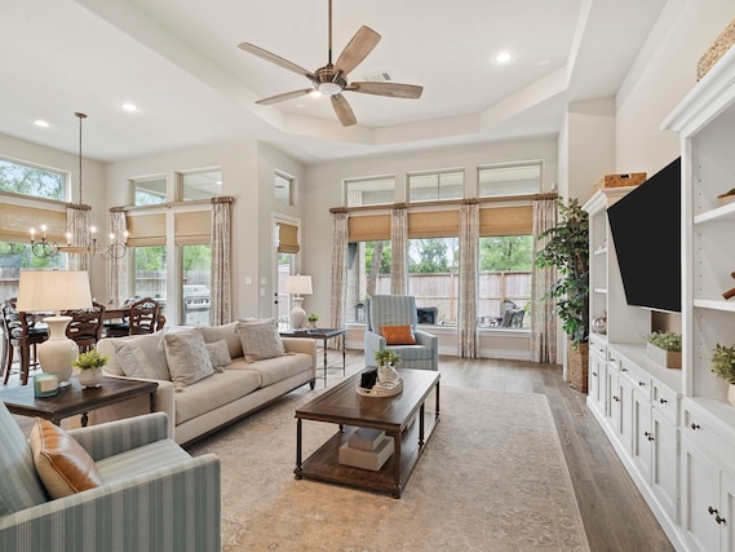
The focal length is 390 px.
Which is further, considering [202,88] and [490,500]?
[202,88]

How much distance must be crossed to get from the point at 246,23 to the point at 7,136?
16.0 feet

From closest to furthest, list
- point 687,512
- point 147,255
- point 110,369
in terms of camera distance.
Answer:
point 687,512 → point 110,369 → point 147,255

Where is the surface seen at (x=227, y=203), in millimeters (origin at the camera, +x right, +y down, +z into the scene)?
(-2235, -1161, 6297)

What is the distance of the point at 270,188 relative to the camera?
21.4ft

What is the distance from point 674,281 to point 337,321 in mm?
5491

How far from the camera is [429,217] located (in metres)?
6.76

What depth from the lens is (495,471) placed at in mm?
2651

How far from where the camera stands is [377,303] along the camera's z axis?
17.6 feet

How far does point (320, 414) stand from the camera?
8.13ft

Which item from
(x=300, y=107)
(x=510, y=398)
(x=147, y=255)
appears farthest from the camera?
(x=147, y=255)

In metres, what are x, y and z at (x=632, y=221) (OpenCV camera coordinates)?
(1.93, -0.39, 2.81)

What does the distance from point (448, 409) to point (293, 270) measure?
14.5ft

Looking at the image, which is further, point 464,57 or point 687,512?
point 464,57

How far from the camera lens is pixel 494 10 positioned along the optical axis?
363 centimetres

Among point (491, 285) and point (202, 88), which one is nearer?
point (202, 88)

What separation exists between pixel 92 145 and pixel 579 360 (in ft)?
26.2

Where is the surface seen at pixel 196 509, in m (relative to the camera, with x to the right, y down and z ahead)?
(-0.65, 0.89, 1.50)

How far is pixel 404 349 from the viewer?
15.4 feet

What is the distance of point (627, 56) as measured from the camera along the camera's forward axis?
12.6 ft

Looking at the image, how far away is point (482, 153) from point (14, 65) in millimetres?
6053

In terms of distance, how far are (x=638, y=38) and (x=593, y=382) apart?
324cm

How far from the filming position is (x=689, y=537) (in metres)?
1.79
